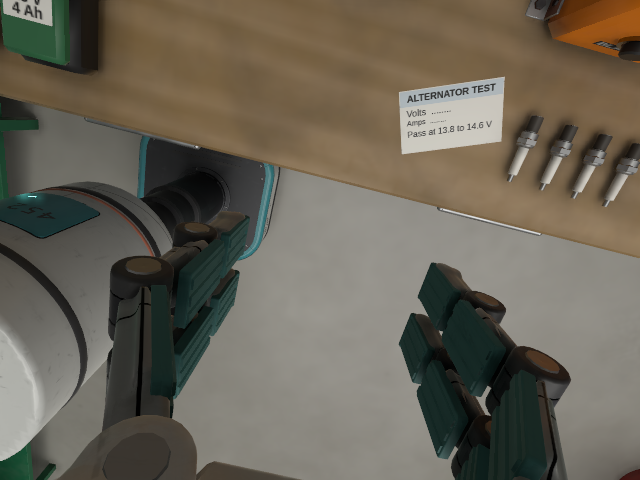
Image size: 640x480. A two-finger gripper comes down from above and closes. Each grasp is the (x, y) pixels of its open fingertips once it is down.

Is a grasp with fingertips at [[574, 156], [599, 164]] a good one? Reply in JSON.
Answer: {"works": true}

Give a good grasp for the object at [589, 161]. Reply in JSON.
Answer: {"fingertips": [[569, 161], [596, 171]]}

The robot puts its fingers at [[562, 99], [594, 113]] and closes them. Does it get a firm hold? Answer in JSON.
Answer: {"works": false, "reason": "misses"}

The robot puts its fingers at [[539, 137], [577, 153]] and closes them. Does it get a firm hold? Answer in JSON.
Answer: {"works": true}

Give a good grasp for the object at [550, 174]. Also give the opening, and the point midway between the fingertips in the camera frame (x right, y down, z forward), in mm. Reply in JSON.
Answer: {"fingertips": [[536, 157], [571, 155]], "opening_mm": 43, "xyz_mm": [301, -107, 428]}

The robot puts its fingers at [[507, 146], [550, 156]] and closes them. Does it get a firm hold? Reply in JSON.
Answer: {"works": false, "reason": "blocked"}

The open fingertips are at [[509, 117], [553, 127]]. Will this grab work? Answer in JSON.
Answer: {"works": true}

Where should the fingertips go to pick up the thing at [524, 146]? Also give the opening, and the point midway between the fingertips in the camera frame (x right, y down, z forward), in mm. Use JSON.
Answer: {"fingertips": [[504, 143], [532, 153]], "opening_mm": 39, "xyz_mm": [255, -117, 426]}

